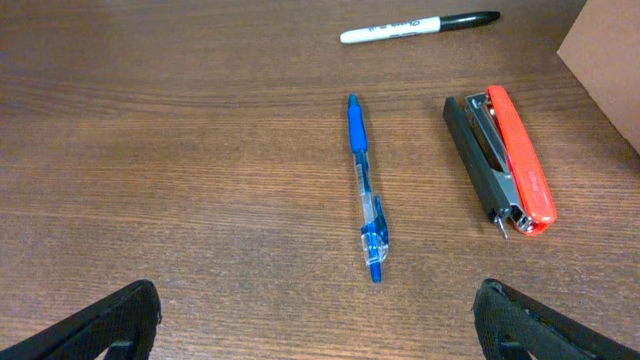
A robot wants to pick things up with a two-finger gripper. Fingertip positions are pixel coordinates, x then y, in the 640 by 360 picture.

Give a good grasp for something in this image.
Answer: [[448, 169], [540, 153]]

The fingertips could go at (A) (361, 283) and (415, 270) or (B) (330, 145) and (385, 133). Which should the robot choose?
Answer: B

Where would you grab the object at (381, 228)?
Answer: [[342, 179], [385, 174]]

